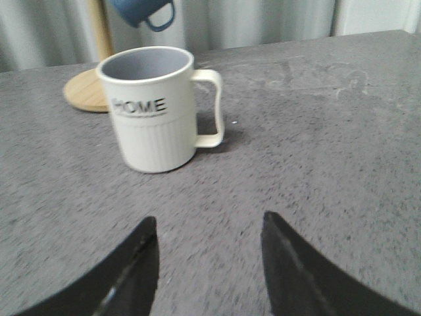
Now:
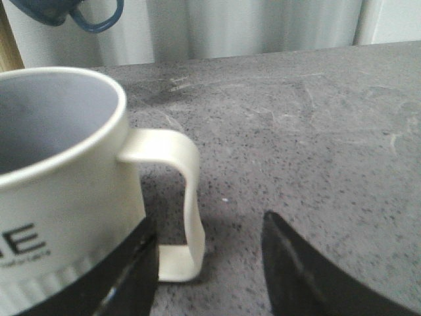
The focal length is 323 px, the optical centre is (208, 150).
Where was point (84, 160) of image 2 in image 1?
[181, 75]
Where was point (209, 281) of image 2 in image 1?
[226, 151]
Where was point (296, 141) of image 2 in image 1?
[278, 94]
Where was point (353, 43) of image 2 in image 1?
[330, 35]
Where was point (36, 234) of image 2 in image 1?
[164, 103]
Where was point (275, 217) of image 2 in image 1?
on the gripper
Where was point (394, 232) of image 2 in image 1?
[324, 131]
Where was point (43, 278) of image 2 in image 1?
[162, 125]
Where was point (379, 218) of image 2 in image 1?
[318, 126]
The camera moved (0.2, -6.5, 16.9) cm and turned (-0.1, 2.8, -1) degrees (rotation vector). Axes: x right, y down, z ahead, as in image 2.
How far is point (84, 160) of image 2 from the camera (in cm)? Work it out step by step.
Same point in image 1: (181, 75)
Lens distortion: small
Without the rotation = (181, 75) rotated by (0.1, -2.8, 1) degrees = (166, 73)
Disparity in y = 73 − 160 = -87 px
Pixels from centre = 73 − 150 = -77 px
Depth = (focal length × move down − pixels from centre × move ahead) ÷ disparity = (323 × (-6.5) − (-77) × 16.9) ÷ (-87) = (-2099.5 − (-1301.3)) ÷ (-87) = -798.2 ÷ (-87) = 9.2 cm
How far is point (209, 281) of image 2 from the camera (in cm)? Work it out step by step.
Same point in image 1: (226, 151)
Lens distortion: small
Without the rotation = (226, 151) rotated by (0.1, -2.8, 1) degrees = (210, 151)
Disparity in y = 151 − 281 = -130 px
Pixels from centre = 151 − 150 = 1 px
Depth = (focal length × move down − pixels from centre × move ahead) ÷ disparity = (323 × (-6.5) − 1 × 16.9) ÷ (-130) = (-2099.5 − 16.9) ÷ (-130) = -2116.4 ÷ (-130) = 16.3 cm
